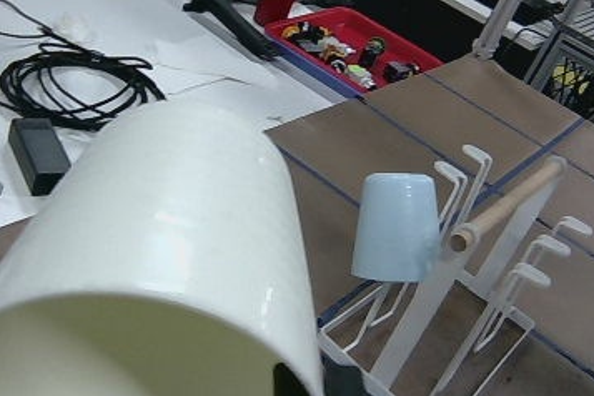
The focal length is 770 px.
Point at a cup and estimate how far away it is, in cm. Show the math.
Pixel: (395, 247)
Edges: (393, 282), (403, 174)
Size in the image = √((403 - 393)² + (282 - 174)²) = 108 px
Real size ≈ 7.9 cm
Depth = focal length · real size / size in the image = 770 · 7.9 / 108 = 56.3 cm
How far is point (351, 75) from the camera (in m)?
1.324
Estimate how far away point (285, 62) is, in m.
1.327
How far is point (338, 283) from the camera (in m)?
0.743
